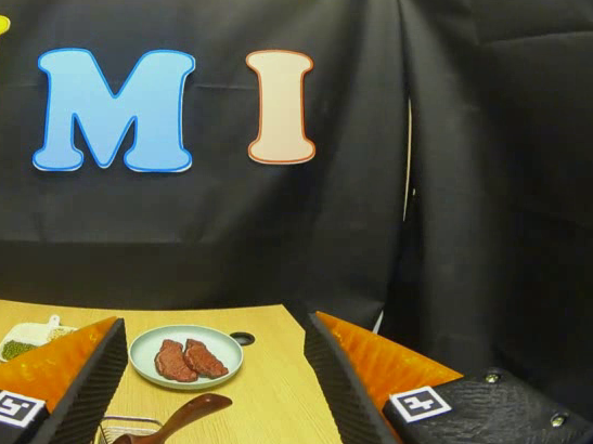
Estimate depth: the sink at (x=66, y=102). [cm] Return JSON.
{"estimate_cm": null}
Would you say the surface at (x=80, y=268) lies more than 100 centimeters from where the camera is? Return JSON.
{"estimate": false}
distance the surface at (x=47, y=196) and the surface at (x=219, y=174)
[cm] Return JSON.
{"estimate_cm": 37.9}
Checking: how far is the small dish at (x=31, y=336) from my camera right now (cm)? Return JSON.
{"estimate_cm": 47.4}
